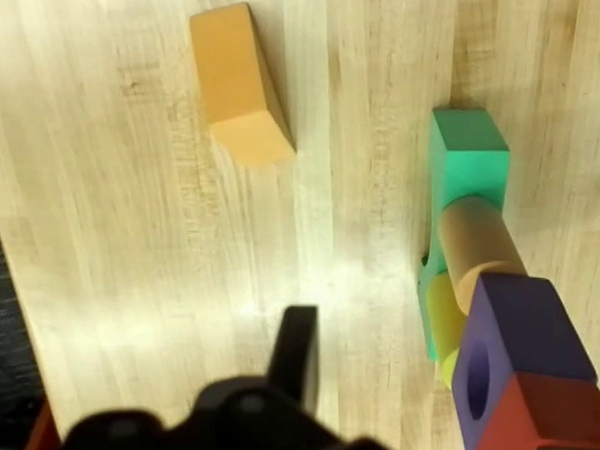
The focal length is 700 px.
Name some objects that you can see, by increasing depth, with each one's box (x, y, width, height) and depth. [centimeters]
1. orange block: [438, 196, 88, 118], 37.8 cm
2. green block: [418, 108, 92, 252], 40.6 cm
3. orange block: [190, 3, 105, 163], 40.6 cm
4. yellow block: [426, 272, 40, 116], 40.8 cm

